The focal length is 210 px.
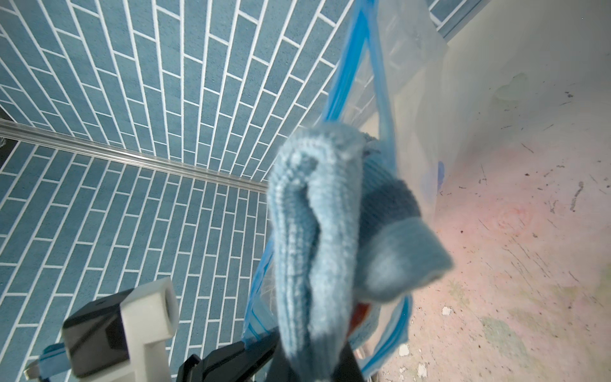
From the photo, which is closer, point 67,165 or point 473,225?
point 473,225

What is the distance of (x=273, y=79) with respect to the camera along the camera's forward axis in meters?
0.48

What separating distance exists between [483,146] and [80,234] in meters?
0.95

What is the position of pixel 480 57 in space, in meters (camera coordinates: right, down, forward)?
(0.260, -0.199, 0.326)

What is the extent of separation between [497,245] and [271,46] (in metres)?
0.47

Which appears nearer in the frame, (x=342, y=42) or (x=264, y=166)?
(x=342, y=42)

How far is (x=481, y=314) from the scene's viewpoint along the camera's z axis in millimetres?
264

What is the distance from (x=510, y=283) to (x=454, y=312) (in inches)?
3.05

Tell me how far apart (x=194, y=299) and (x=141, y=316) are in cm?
66.1

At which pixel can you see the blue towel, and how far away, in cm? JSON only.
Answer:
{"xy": [314, 231], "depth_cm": 6.8}

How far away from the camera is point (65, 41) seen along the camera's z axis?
15.97 inches

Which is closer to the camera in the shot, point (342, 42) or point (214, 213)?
point (342, 42)

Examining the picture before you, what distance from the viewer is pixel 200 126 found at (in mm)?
606

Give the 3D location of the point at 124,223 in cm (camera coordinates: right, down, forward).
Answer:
(-56.3, 7.4, 65.4)

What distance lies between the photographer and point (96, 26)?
382mm

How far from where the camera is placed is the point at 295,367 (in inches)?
2.64

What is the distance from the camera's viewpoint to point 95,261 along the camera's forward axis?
0.60 m

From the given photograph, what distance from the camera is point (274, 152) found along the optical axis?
71.7 centimetres
